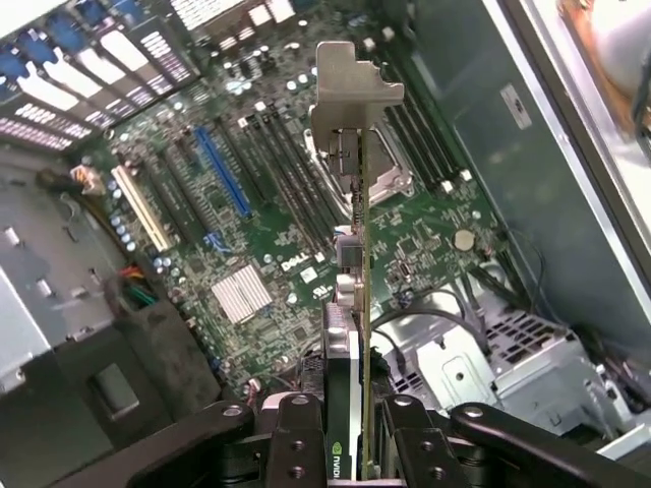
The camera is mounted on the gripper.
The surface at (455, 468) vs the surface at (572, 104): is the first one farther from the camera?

no

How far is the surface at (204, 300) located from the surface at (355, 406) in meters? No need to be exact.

0.28 m

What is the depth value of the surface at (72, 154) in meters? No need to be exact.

0.37 m

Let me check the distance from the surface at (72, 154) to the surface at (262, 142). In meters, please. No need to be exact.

0.18 m

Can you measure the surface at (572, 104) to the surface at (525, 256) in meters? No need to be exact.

0.18 m

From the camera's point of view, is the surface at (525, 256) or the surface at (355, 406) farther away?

the surface at (525, 256)

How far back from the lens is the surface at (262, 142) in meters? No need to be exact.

0.37 m

